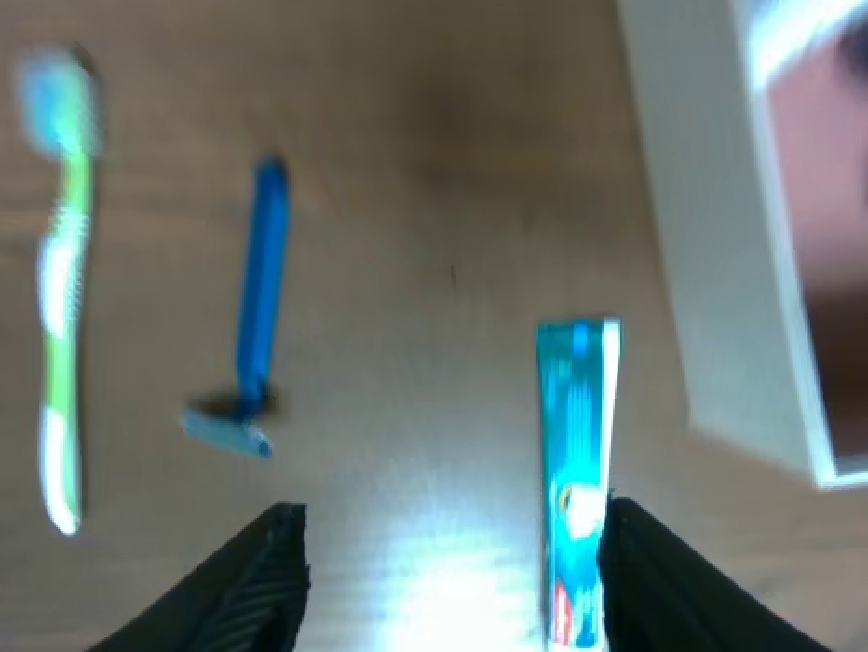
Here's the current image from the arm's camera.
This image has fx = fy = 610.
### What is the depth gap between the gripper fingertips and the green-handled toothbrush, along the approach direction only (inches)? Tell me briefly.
Roughly 7.1in.

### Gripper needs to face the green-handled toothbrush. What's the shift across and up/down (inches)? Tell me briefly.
6.0in left and 1.9in up, roughly.

